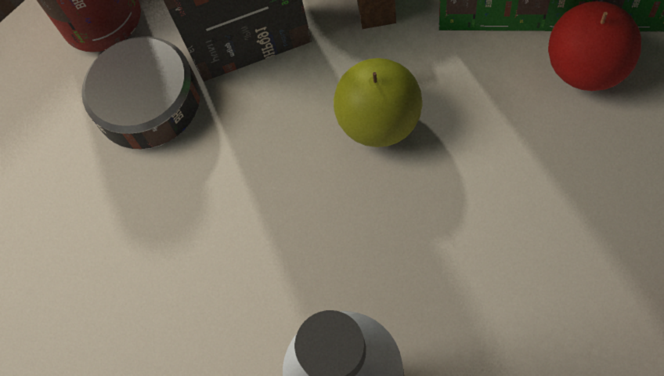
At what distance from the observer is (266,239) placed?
0.563 meters

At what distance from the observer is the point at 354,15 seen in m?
0.633

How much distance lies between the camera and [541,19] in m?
0.594

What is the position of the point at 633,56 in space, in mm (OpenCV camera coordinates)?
(209, -91, 542)

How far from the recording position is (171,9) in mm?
537

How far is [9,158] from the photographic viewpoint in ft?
2.015

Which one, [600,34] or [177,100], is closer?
[600,34]

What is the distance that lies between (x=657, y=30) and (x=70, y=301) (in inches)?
18.89

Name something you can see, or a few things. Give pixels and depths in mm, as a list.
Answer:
- can [141, 92]: 583 mm

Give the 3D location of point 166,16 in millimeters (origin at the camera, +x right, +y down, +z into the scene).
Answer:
(-138, -143, 653)

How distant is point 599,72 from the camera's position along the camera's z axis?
0.541 meters

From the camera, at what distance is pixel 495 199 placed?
556mm

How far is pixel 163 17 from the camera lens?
25.72 inches

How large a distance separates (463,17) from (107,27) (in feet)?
0.914

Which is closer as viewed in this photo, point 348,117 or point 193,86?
point 348,117

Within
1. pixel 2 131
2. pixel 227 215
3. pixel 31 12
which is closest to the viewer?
pixel 227 215

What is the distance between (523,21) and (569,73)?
6.8 cm

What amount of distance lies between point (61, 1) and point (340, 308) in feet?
1.000
